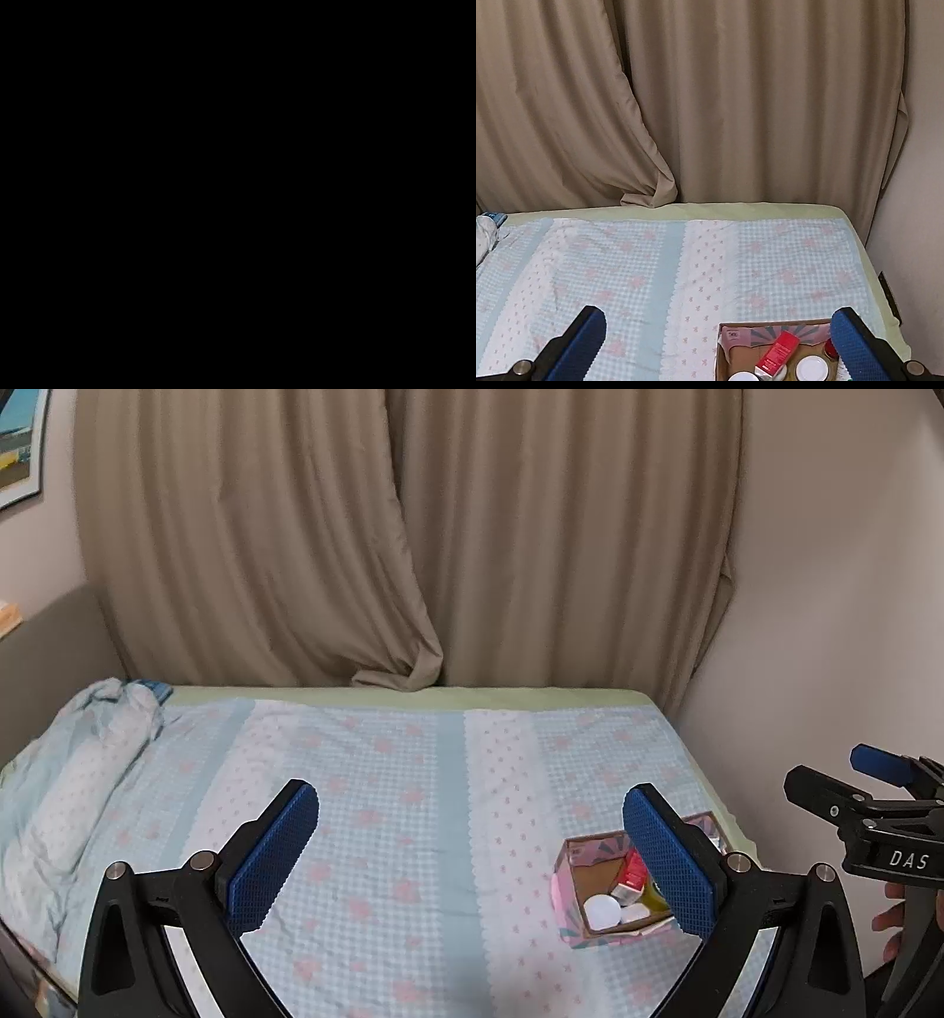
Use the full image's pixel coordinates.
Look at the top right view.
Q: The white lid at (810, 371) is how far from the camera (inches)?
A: About 15.9 in
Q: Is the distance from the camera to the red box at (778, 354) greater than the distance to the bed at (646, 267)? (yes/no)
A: No
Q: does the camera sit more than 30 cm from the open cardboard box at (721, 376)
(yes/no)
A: Yes
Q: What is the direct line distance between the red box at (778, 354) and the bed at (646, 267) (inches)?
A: About 18.0 in
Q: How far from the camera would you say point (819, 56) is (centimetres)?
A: About 73.1 cm
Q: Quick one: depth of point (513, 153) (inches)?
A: About 38.1 in
